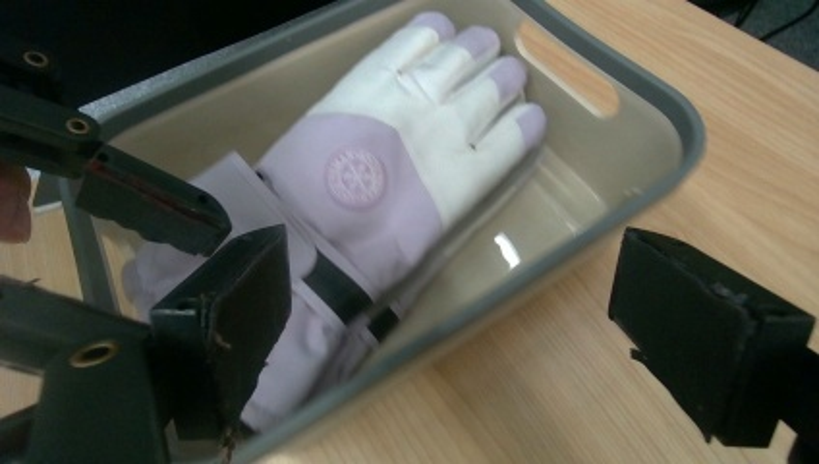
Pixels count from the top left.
- For my lab report, what is the width of the round stitched badge at (354, 173), in cm? No need to be exact.
- around 3 centimetres
